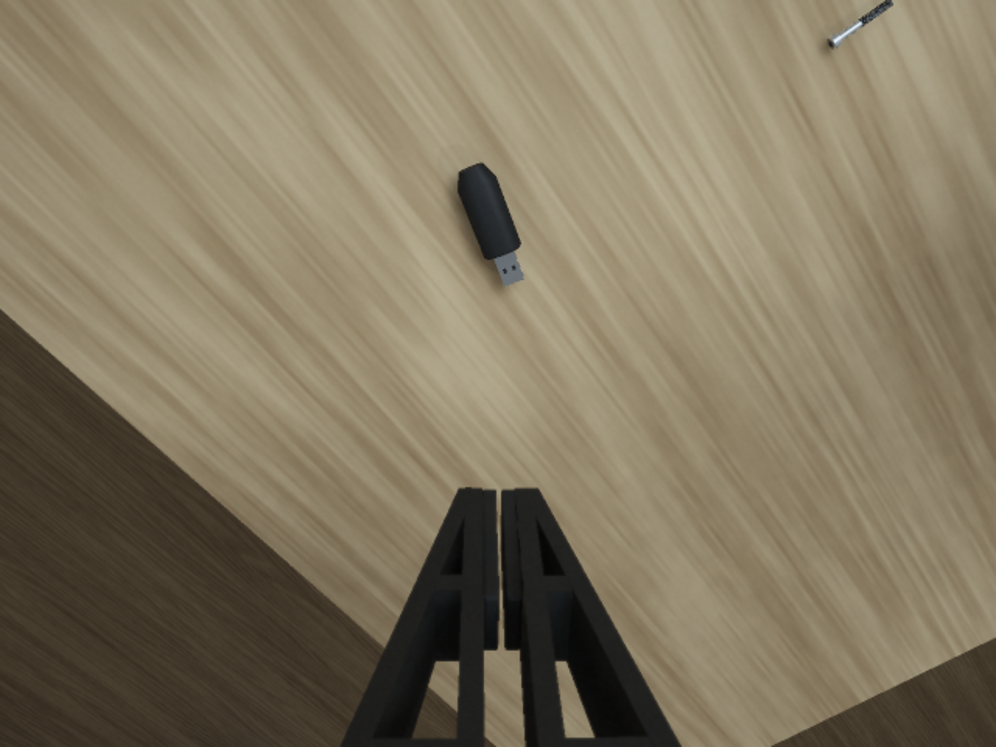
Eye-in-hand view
On which side, left or right, of the fingers is the bolt at (861, 22)?
right
How far forward, along the gripper's axis, is point (282, 533) from the tips of the jaws (centimeters)? Number only.
15.5
Based on this wrist cam shot, is point (282, 533) left of where the TCP is now?
yes
Point (848, 480) sideways from the fingers: how far (centimeters)?
right: 16.3
